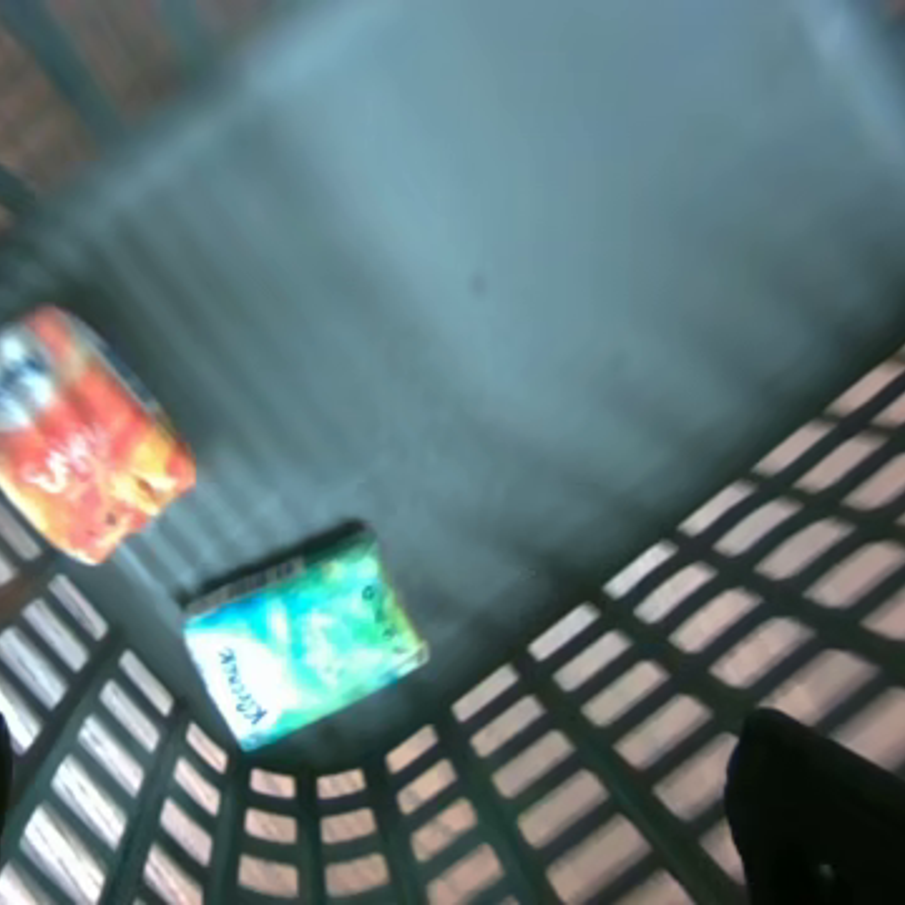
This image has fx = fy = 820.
Q: How far does the teal packet sit to either side of the jaws, in mm? Return JSON. Positive means right.
A: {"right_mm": -20}
Q: Along the tool's pointing axis, how far past the tip is the teal packet, in mm? Return JSON.
A: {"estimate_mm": 156}
